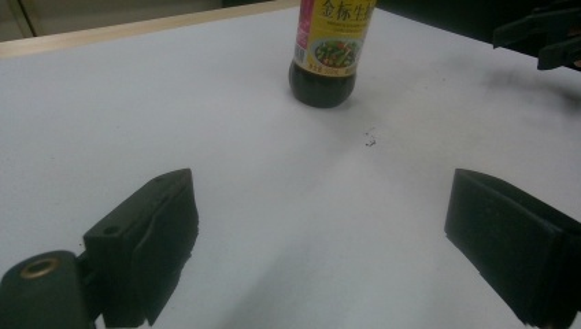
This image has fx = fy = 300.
How far from the camera would you say the bottle is? -> 24.8 centimetres or so.
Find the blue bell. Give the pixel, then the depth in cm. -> I don't see any blue bell in this image.
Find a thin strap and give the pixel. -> This photo doesn't show any thin strap.
